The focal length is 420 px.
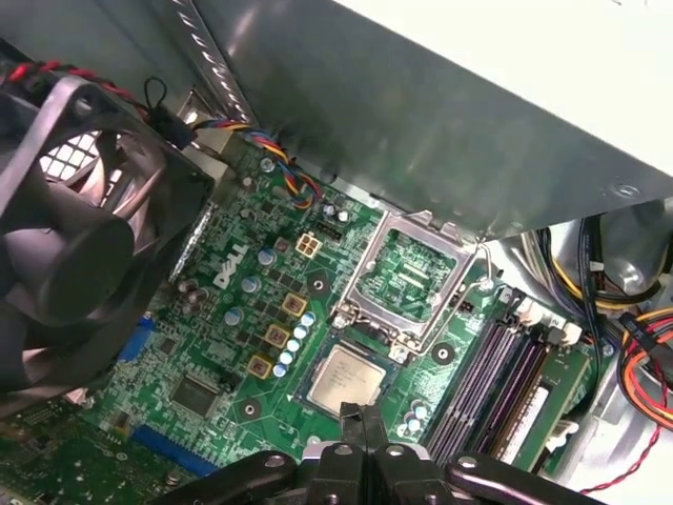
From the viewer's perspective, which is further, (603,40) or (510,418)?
(510,418)

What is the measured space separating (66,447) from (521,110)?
21.3 cm

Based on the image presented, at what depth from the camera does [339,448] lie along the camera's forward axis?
0.367ft

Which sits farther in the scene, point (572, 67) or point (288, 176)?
point (288, 176)

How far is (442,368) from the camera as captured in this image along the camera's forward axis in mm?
220

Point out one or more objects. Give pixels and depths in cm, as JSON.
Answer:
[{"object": "cpu", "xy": [346, 380], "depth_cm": 21.3}, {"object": "socket bracket", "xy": [412, 276], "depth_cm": 22.2}, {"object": "black case fan", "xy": [78, 231], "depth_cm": 11.5}, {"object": "green motherboard", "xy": [226, 316], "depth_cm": 21.7}]

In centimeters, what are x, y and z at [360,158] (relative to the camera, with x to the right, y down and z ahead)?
(1.0, -4.3, 18.0)

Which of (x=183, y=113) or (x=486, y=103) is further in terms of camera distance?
(x=183, y=113)

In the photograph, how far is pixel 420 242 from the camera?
222mm

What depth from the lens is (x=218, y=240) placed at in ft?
0.736

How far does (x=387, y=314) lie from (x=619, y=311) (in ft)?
0.386

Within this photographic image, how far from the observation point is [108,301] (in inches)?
6.53

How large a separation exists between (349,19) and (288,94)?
0.067 meters

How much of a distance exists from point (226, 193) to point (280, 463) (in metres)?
0.145

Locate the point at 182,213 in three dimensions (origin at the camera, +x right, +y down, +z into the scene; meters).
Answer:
(-0.062, -0.018, 0.167)

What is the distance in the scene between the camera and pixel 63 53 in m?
0.116

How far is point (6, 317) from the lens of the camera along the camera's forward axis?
0.110 metres

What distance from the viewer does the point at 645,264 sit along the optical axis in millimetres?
230
